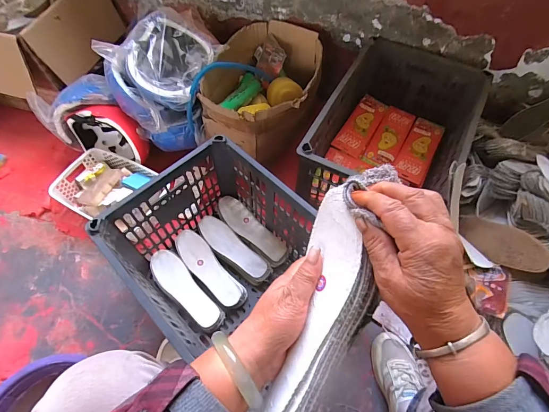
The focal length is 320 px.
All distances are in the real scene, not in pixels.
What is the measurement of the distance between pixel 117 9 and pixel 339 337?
1.308 metres

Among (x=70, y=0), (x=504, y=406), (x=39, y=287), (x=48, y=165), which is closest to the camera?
(x=504, y=406)

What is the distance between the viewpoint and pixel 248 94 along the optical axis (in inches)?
36.46

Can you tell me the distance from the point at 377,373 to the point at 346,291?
0.562 m

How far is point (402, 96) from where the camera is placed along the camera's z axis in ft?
3.425

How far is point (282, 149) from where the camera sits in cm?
103.6

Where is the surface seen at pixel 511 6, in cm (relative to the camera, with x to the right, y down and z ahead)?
(57.9, -48.9, 78.6)

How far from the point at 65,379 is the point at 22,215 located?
0.836 metres

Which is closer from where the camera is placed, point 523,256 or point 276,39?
point 523,256

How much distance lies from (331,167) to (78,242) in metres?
0.731

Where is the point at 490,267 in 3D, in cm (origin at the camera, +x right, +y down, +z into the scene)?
(44.3, 12.7, 65.9)

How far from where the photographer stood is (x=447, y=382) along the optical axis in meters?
0.241

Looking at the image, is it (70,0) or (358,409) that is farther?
(70,0)

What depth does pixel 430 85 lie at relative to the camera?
3.227ft

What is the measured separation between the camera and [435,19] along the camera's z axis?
0.854 m

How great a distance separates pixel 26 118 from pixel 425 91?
52.65 inches

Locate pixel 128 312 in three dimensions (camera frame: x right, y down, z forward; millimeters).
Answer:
(-369, 269, 811)

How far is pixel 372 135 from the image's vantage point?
1.004 m

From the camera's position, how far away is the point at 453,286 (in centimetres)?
23.6

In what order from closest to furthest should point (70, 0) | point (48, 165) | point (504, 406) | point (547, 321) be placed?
point (504, 406), point (547, 321), point (70, 0), point (48, 165)

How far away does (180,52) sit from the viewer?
93.5 centimetres

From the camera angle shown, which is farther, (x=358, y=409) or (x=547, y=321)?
(x=358, y=409)

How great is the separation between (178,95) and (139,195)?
0.282m
